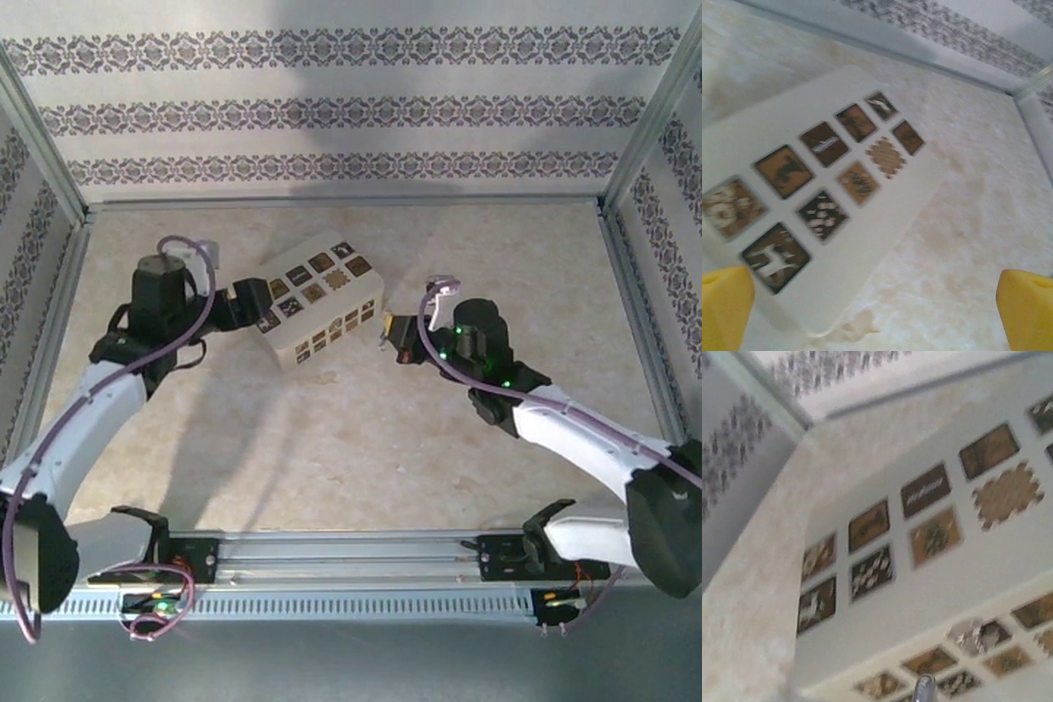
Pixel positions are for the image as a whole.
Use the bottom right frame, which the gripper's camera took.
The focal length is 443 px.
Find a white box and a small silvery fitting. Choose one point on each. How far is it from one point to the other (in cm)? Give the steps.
White box: at (998, 551), depth ≈ 24.1 cm
Small silvery fitting: at (981, 635), depth ≈ 25.1 cm
Gap across the image ≈ 4.8 cm
Depth gap = 25.1 - 24.1 = 1.0 cm
Straight-line distance = sqrt(gap across the image^2 + depth gap^2) = sqrt(4.8^2 + 1.0^2) = 4.9 cm
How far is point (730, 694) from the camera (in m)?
0.47
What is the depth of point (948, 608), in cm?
24.1
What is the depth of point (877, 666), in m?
0.26
